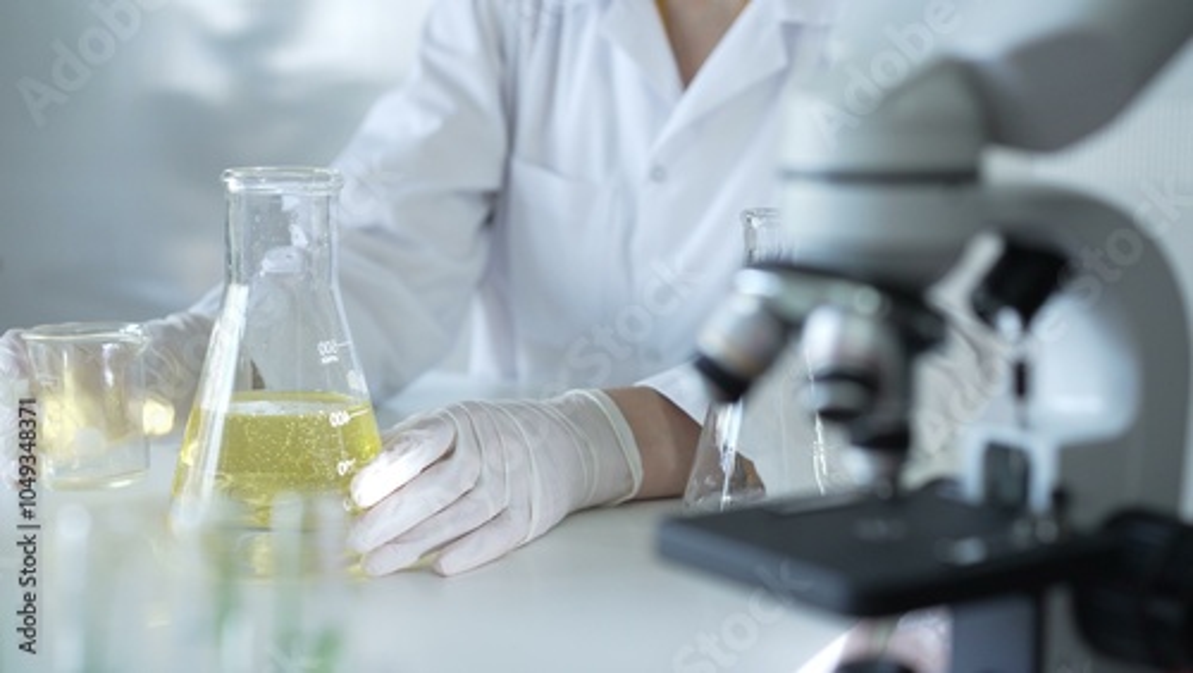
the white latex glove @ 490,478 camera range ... 125.2 centimeters.
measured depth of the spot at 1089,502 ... 90.1 centimeters.
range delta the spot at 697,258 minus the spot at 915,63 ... 81.2 centimeters.
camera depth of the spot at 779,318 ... 87.0 centimeters.
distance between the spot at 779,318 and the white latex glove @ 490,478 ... 40.7 centimeters.
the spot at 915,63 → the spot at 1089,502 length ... 17.1 centimeters.
